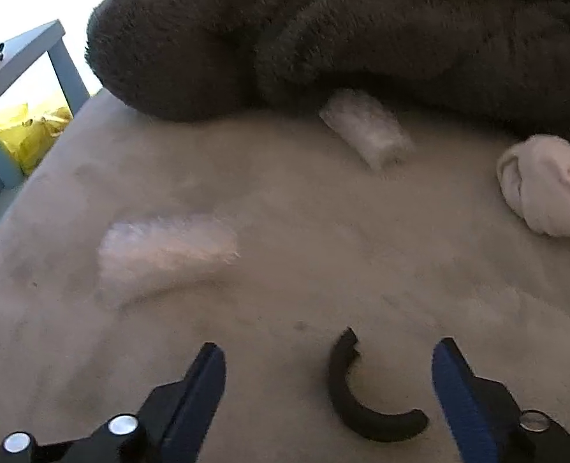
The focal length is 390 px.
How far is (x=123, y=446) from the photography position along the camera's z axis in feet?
0.21

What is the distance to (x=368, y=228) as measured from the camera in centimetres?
21.1

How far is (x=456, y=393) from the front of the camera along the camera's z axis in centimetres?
8.7

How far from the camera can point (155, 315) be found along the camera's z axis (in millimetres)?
179

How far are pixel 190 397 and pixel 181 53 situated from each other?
0.716 ft

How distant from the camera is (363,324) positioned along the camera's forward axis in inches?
6.74

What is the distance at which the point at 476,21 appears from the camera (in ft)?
0.65

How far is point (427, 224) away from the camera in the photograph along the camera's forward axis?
20.9 cm

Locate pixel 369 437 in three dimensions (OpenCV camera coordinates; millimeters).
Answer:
(31, 79, 133)

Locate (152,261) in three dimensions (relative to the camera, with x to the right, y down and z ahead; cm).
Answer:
(-6.0, 1.3, 16.9)

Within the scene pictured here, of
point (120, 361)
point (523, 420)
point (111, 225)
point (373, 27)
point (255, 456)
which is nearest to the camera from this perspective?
point (523, 420)

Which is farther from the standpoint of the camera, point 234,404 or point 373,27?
point 373,27

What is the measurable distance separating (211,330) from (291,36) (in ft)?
0.55

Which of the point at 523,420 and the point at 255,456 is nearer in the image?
the point at 523,420

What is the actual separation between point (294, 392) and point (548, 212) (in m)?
0.16

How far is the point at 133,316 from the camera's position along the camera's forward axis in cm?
17.9

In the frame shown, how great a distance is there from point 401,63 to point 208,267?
16.1 centimetres

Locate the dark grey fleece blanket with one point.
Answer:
[457, 23]
